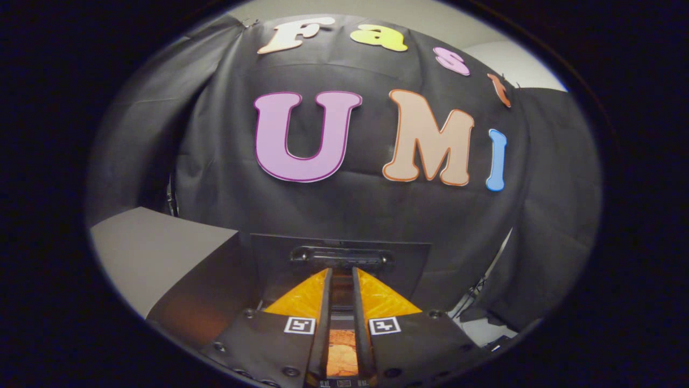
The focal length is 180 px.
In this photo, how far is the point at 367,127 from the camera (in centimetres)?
41.3

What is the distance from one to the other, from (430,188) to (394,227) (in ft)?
0.563

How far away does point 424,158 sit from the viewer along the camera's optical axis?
0.438 meters

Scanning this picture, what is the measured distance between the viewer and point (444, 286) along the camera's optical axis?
61.4cm

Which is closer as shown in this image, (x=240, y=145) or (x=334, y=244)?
(x=334, y=244)

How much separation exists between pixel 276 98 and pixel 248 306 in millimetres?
625

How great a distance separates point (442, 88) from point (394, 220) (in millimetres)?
529

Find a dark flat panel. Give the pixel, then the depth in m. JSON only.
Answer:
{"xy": [280, 258], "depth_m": 0.297}

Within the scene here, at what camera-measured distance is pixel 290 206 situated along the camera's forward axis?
48.8 cm

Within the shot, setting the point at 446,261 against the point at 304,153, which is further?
the point at 446,261

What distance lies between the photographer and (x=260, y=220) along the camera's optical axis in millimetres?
497

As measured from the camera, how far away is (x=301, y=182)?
46.7 centimetres

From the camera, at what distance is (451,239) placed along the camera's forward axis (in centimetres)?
54.8

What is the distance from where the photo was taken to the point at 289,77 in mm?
370

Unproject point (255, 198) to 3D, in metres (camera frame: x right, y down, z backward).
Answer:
(-0.280, -0.011, -0.479)

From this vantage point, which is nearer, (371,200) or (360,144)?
(360,144)

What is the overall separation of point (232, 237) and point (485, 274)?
3.766 feet

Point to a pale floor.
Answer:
(484, 328)

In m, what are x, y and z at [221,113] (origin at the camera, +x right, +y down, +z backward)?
(-0.403, -0.317, -0.381)
